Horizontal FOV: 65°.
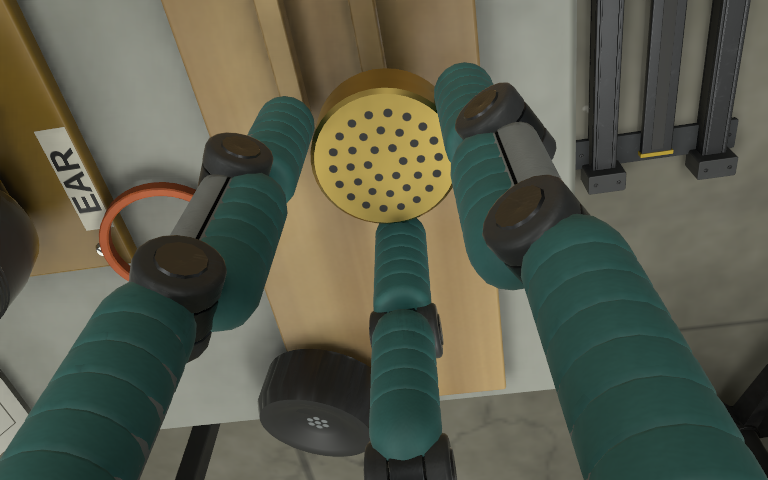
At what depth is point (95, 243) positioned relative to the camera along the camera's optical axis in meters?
0.251

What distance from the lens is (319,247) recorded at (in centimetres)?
24.9

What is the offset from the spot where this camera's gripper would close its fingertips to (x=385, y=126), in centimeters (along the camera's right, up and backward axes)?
(0.1, 1.3, 0.0)

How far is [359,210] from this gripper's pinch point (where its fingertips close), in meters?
0.019

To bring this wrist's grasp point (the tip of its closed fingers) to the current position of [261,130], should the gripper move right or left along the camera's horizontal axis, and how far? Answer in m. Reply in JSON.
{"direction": "left", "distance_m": 0.030}

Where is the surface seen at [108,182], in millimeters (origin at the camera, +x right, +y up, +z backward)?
(-110, 23, -244)

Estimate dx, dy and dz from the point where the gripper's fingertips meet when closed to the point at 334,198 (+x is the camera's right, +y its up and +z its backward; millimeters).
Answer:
(-14, -6, -13)

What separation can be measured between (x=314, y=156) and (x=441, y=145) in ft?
0.117

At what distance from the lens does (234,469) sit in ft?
5.790

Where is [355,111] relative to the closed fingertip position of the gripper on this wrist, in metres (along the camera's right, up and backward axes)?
(-0.007, 0.016, 0.003)

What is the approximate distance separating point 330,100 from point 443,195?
42 mm

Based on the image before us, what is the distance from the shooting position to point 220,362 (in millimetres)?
300

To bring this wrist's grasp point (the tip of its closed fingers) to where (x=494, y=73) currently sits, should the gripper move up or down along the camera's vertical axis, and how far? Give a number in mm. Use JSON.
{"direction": "up", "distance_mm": 41}

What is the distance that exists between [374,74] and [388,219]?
42mm

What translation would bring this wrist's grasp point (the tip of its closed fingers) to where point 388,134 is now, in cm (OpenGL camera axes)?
(0.2, 1.1, -0.1)

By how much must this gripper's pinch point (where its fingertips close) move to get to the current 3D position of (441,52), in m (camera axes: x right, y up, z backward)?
(0.020, 0.044, -0.037)

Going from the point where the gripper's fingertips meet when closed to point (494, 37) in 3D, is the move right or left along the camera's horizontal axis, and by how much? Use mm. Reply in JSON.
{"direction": "right", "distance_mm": 38}

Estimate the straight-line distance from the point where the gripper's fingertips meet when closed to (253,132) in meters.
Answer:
0.037

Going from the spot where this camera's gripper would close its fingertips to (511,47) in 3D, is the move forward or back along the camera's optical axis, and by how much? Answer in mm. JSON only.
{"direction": "forward", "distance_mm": 45}

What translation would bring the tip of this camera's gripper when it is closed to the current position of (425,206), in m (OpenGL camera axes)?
(0.013, -0.008, -0.014)
